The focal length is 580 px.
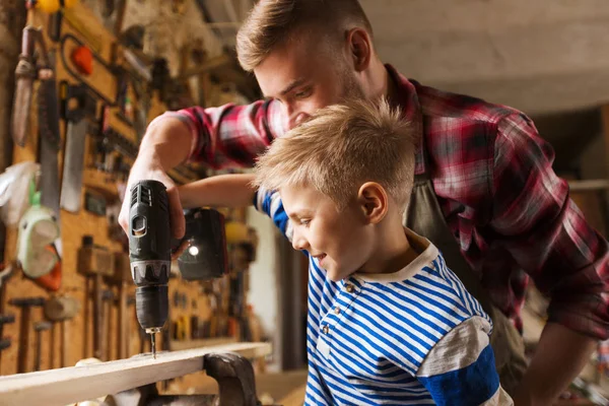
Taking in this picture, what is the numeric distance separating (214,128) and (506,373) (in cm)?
98

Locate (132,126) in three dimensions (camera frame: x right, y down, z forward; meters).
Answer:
(-0.87, -0.39, 2.94)

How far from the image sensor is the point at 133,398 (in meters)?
1.24

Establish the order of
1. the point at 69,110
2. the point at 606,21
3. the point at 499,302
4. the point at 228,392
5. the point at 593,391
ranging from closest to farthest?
the point at 228,392, the point at 499,302, the point at 593,391, the point at 69,110, the point at 606,21

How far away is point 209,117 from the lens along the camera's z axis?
1657 mm

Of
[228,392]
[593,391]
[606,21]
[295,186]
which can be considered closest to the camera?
[295,186]

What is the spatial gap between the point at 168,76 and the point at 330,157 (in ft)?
8.40

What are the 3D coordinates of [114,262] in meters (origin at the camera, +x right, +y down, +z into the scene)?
(-0.86, 0.27, 2.64)

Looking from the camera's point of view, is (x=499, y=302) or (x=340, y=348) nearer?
(x=340, y=348)

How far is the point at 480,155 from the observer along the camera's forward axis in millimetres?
1217

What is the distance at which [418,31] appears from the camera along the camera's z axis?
4.10 metres

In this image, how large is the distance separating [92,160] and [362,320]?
1827 mm

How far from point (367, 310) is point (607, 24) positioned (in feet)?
12.7

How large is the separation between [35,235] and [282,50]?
46.7 inches

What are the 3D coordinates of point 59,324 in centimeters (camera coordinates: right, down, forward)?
(-92, 46, 219)

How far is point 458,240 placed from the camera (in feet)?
4.39

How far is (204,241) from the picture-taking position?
4.53ft

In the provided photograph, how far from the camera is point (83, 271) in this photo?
2.41m

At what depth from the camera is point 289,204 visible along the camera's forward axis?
98cm

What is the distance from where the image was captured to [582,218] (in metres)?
1.28

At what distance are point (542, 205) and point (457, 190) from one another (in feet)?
0.59

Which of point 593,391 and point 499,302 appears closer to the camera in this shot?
point 499,302
